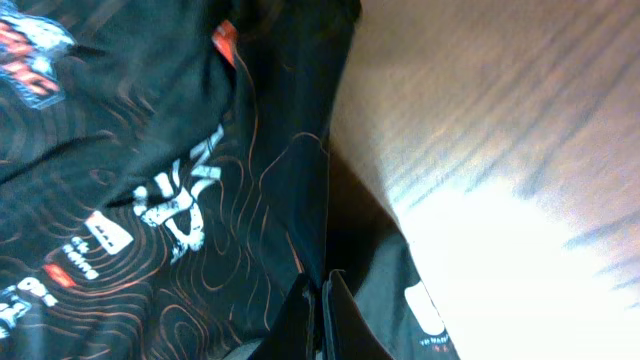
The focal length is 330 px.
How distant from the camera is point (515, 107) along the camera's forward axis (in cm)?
16.2

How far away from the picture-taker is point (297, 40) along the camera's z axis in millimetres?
174

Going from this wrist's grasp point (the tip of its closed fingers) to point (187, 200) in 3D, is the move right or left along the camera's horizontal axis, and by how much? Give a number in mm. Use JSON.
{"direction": "left", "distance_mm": 84}

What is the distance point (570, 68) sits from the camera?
0.152m

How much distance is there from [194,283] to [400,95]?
181 mm

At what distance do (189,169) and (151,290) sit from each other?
0.317ft

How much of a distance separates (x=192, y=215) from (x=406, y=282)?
0.142m

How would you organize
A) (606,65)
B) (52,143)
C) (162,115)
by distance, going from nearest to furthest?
1. (606,65)
2. (162,115)
3. (52,143)

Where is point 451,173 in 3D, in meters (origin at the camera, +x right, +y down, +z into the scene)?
(0.074, -0.003, 0.178)

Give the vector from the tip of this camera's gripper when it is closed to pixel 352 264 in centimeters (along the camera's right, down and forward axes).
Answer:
(2.2, 1.7, 10.1)

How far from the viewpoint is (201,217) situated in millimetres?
210

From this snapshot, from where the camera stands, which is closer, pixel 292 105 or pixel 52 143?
pixel 292 105

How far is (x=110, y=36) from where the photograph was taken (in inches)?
7.78

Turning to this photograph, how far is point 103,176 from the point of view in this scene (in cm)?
21.9

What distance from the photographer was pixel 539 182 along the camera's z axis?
0.170 metres

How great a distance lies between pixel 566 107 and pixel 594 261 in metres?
0.087

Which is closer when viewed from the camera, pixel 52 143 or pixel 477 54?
pixel 477 54

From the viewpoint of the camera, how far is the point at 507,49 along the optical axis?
15.5 centimetres

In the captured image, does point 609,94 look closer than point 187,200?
Yes

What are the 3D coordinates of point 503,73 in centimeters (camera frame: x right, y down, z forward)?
(9.2, -5.2, 15.9)

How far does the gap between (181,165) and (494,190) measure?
0.610 feet

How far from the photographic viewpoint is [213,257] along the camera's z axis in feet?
0.705

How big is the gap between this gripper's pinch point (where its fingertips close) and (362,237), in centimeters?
10.4

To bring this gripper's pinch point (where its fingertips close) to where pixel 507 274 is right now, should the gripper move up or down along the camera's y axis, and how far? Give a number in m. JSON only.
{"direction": "down", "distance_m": 0.021}

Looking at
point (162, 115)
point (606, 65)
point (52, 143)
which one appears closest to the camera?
point (606, 65)

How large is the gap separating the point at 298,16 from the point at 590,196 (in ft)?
0.587

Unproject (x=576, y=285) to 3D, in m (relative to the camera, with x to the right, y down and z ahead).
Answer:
(0.147, 0.061, 0.181)
